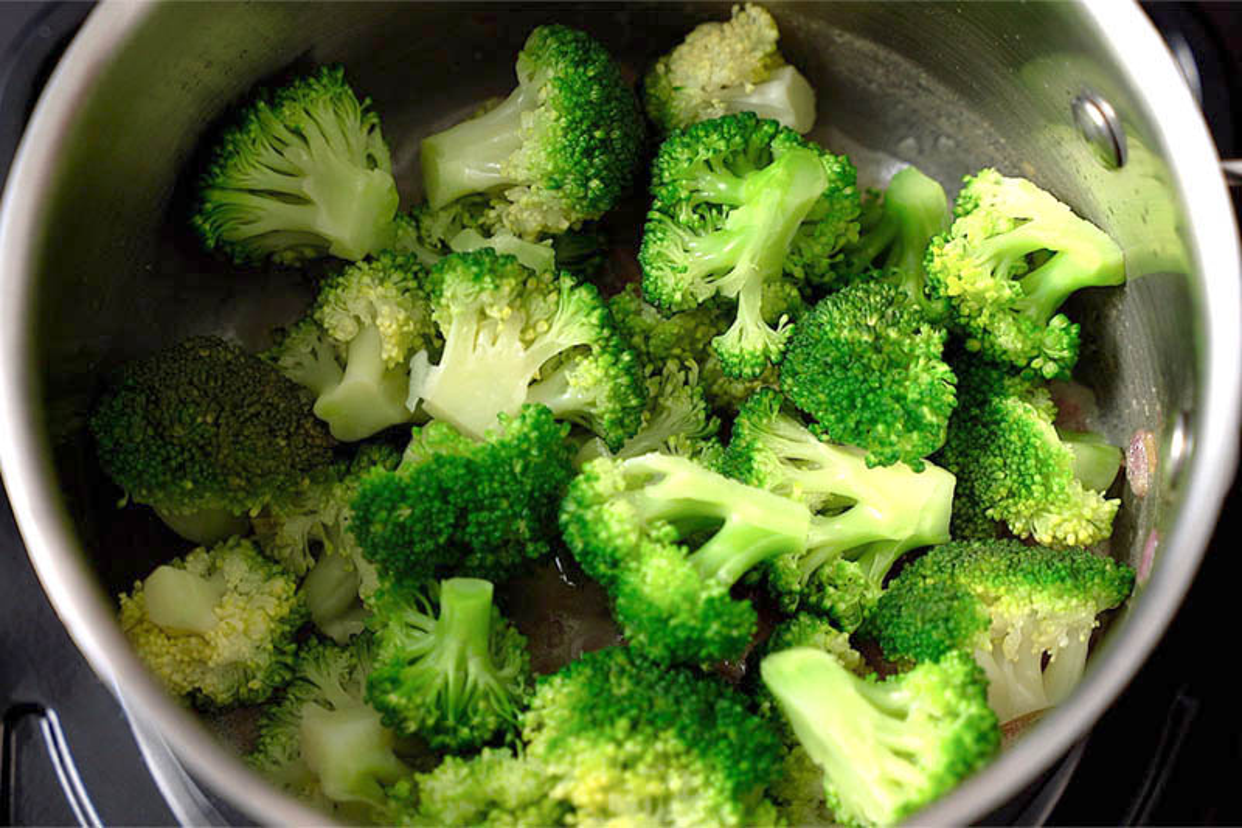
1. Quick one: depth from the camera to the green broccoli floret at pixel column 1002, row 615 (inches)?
11.2 in
